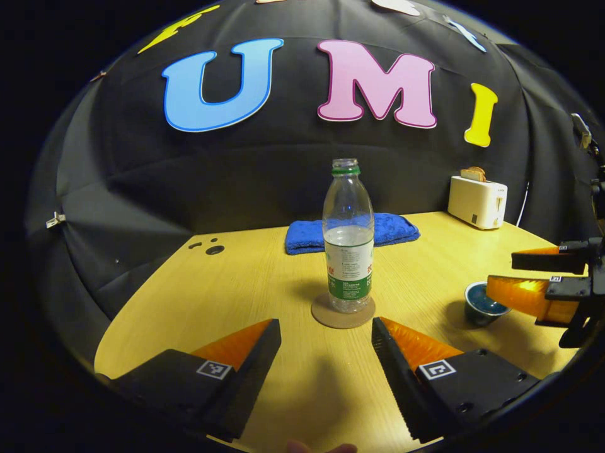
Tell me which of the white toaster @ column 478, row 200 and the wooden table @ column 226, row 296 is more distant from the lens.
Probably the white toaster.
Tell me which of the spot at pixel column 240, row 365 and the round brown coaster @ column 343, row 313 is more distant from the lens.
Probably the round brown coaster @ column 343, row 313.
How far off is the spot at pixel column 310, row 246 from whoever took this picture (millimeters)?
Maybe 480 mm.
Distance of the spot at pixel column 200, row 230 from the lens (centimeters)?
I'd say 58.0 cm.
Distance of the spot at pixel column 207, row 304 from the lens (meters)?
Close to 0.307 m.
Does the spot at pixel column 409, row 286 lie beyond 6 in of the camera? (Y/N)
Y.
